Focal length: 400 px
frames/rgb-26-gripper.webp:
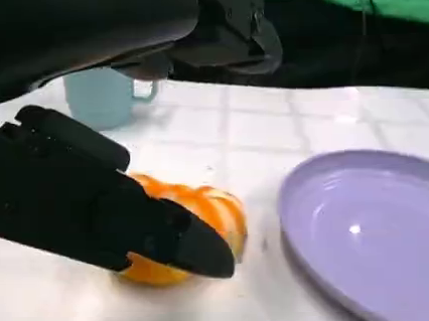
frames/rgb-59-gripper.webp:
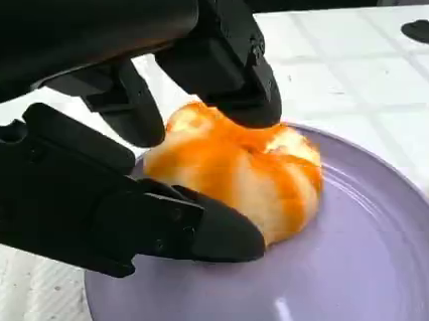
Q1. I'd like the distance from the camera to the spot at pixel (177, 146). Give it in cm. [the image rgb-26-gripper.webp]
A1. 40.7

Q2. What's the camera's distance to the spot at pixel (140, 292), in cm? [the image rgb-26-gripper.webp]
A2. 25.4

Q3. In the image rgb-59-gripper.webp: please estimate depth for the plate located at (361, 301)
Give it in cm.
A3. 21.7

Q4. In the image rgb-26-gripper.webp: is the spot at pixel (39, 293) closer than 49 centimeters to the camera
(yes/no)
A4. yes

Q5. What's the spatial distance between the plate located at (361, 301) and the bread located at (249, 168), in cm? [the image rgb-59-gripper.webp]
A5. 9.4

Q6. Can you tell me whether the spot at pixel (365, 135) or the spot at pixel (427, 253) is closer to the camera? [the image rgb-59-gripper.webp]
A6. spot at pixel (427, 253)

